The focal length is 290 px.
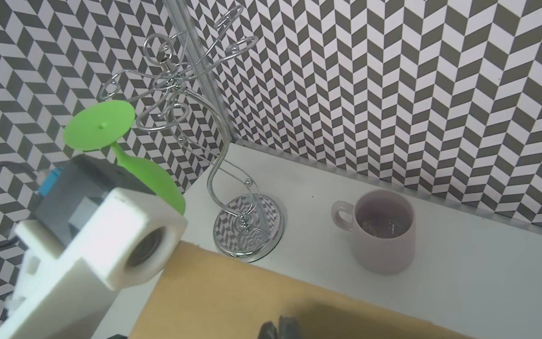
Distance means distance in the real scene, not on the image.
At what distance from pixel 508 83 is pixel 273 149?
1.569 ft

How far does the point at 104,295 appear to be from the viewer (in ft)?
0.373

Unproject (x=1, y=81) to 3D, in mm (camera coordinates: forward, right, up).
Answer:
(407, -405, 123)

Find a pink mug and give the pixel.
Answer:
(384,232)

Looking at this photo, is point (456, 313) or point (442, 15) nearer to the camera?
point (442, 15)

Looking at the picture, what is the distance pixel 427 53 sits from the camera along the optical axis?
399mm

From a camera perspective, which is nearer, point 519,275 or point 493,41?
point 493,41

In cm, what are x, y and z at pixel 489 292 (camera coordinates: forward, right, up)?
(42.9, 31.3, -16.5)

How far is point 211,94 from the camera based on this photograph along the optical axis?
28.25 inches

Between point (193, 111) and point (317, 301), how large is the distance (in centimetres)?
67.8

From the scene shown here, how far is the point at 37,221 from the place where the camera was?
10.3 cm

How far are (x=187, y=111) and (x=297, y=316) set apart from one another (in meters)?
0.651

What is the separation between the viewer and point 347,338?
0.098 m

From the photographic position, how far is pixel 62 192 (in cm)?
10.1

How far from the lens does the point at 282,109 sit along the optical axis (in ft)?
2.087

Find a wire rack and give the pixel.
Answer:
(220, 166)

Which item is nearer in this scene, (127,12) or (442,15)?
(442,15)

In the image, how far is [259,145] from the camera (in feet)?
2.548

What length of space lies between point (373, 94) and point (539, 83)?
0.651ft
